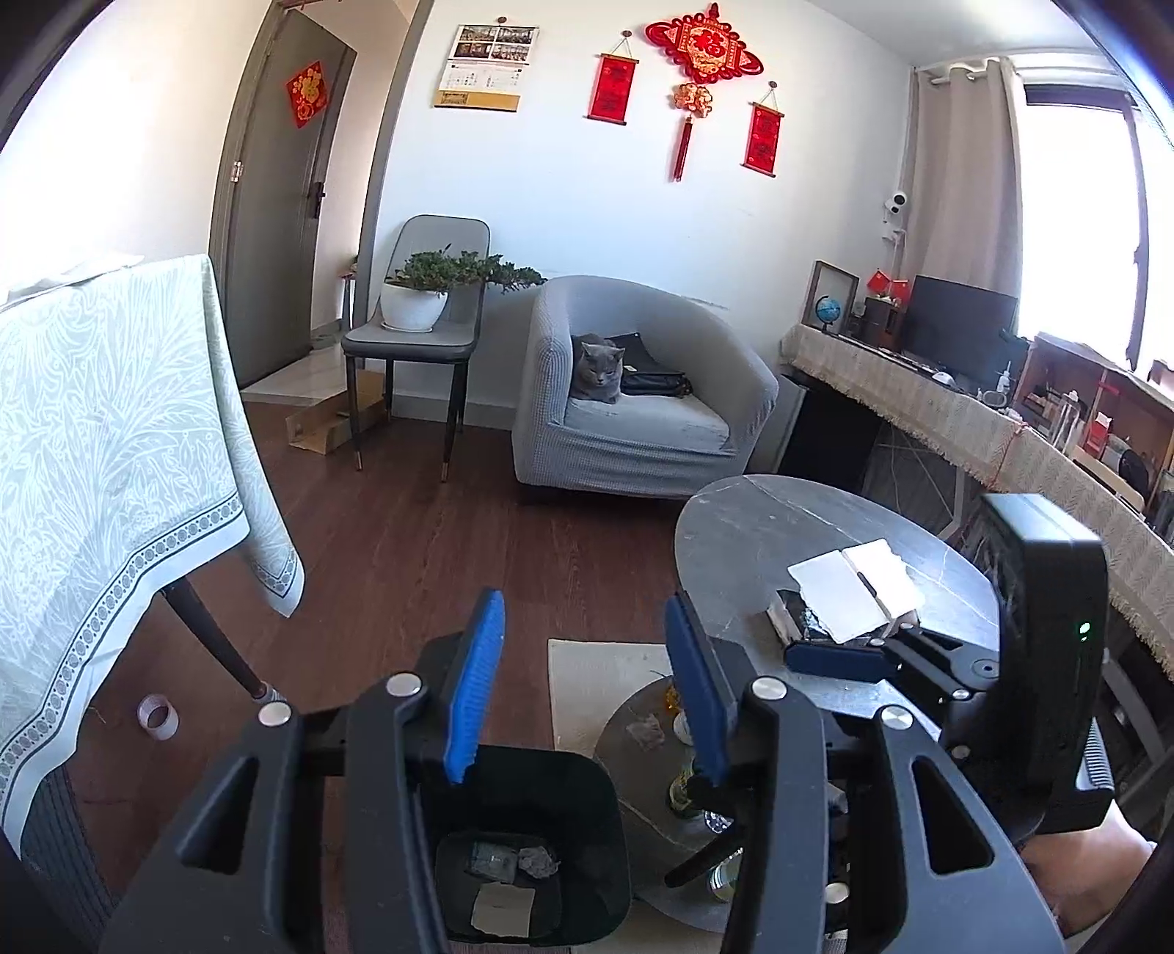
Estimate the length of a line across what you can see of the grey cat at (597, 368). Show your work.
Real size ≈ 11.9 cm
Edges: (574, 366), (621, 370)
Apparent size = √((621 - 574)² + (370 - 366)²) = 47 px
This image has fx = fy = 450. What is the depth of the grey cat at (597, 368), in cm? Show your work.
Depth = focal length × real size / apparent size = 450 × 11.9 / 47 = 113.9 cm
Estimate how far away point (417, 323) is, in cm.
127.7
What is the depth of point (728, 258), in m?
1.560
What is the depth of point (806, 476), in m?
1.729
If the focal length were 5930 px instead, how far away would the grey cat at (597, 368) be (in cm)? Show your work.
Depth = focal length × real size / apparent size = 5930 × 11.9 / 47 = 1501.4 cm
